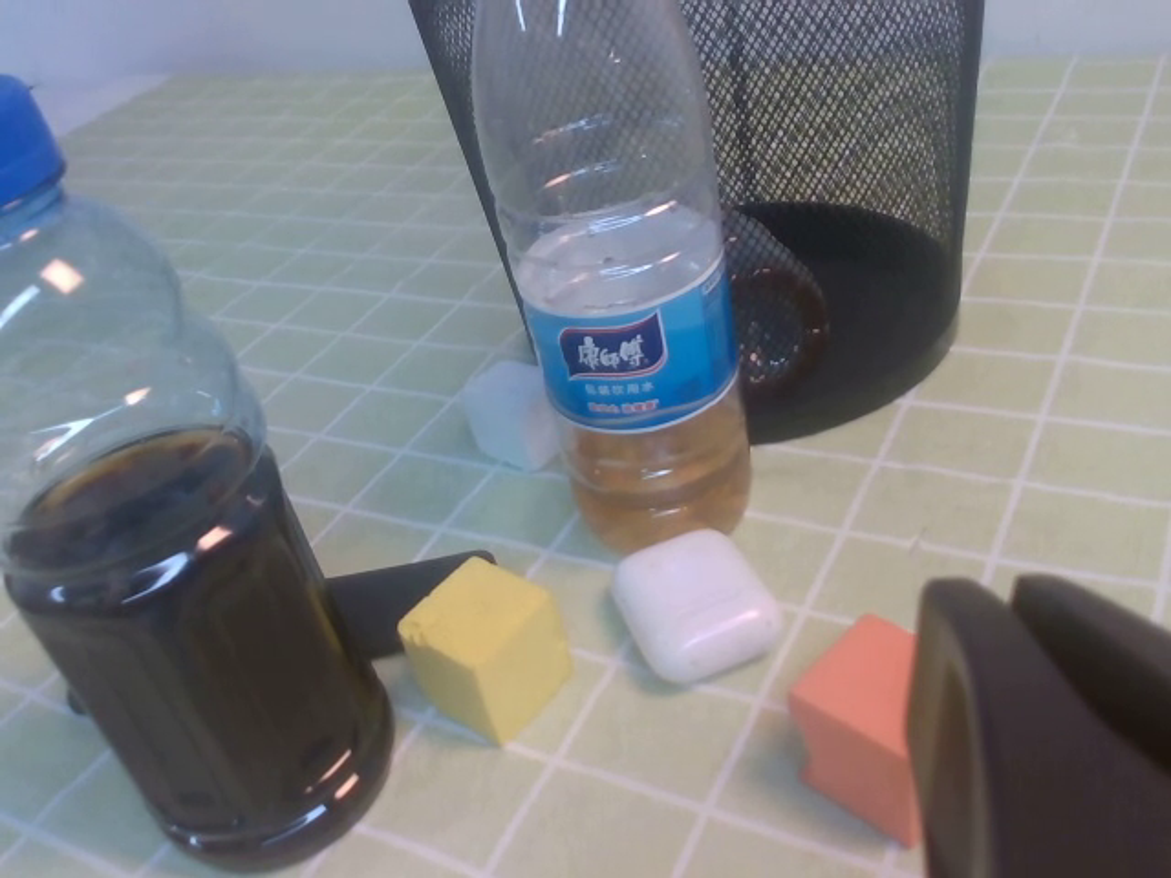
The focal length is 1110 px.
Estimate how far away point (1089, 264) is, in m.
0.57
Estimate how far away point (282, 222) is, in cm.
83.3
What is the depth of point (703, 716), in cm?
38.4
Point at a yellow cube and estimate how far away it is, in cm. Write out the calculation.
Pixel: (485, 644)
Edges: (434, 591), (546, 703)
Size in pixels = √((546 − 434)² + (703 − 591)²) = 158 px
Real size ≈ 5.7 cm
Depth = focal length × real size ÷ size in pixels = 1110 × 5.7 ÷ 158 = 40.0 cm
